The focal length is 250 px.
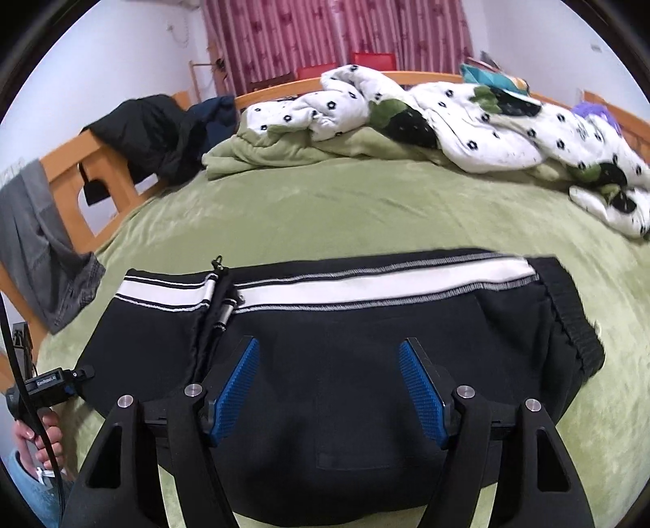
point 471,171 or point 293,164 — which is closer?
point 471,171

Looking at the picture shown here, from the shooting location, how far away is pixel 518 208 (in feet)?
1.248

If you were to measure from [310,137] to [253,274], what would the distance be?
19.88 inches

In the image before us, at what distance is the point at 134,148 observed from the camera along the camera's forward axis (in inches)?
22.21

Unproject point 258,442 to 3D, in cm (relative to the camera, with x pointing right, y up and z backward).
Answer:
(-5.7, -13.4, -16.5)

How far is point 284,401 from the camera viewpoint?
0.635ft

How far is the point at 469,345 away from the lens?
0.197m

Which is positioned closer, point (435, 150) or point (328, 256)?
point (328, 256)

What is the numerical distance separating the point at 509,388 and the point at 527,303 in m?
0.088

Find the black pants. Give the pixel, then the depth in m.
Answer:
(345, 325), 0.239 m

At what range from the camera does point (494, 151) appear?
1.437ft

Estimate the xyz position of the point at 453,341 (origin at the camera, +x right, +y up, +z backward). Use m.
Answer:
(0.113, -0.059, -0.203)

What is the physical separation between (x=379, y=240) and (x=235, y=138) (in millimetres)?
655

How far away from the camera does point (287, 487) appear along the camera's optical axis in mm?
134

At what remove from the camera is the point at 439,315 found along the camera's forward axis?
22.5cm

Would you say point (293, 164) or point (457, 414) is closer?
point (457, 414)

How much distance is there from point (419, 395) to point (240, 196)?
1.973 ft

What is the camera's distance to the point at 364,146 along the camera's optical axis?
0.599 meters
